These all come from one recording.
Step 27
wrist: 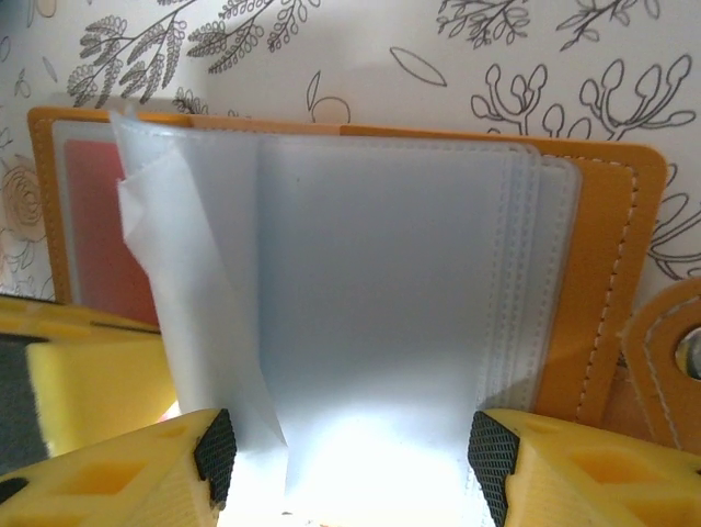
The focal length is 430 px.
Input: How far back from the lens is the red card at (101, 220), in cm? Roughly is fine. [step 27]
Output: Seen from the camera, the red card at (101, 220) lies at a depth of 12 cm.
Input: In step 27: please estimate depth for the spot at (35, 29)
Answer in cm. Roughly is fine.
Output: The scene depth at the spot at (35, 29) is 13 cm.
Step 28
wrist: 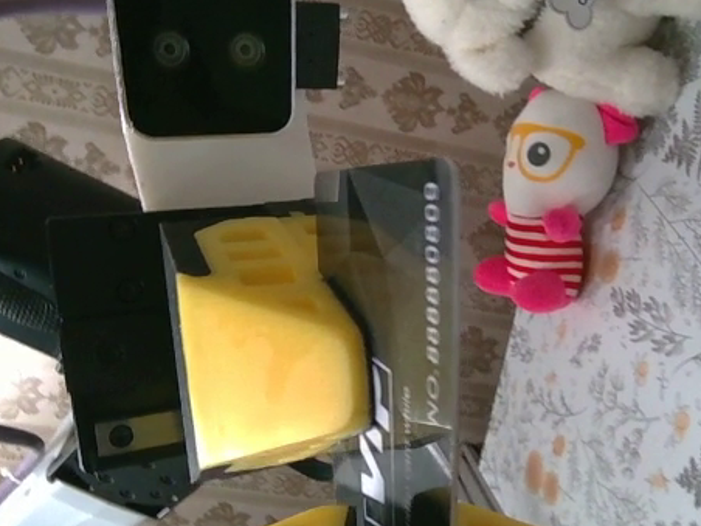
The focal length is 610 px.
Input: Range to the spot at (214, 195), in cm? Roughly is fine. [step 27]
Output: The scene depth at the spot at (214, 195) is 9 cm.
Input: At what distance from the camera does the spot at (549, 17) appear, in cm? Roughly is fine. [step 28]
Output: The distance between the lens and the spot at (549, 17) is 43 cm.
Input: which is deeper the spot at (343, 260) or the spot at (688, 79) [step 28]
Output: Of the spot at (343, 260) and the spot at (688, 79), the more remote from the camera is the spot at (688, 79).
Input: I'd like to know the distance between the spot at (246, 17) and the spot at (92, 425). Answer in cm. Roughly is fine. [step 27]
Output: The direct distance between the spot at (246, 17) and the spot at (92, 425) works out to 10 cm.
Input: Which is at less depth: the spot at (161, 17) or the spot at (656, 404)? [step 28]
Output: Looking at the spot at (161, 17) and the spot at (656, 404), the camera sits closer to the spot at (161, 17).
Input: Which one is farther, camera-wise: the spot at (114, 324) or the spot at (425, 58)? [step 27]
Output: Seen from the camera, of the spot at (114, 324) and the spot at (425, 58) the further one is the spot at (114, 324).
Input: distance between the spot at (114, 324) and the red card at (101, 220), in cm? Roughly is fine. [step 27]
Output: A string stretched from the spot at (114, 324) to the red card at (101, 220) would measure 3 cm.
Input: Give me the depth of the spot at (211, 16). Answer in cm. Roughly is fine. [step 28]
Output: The image puts the spot at (211, 16) at a depth of 15 cm.
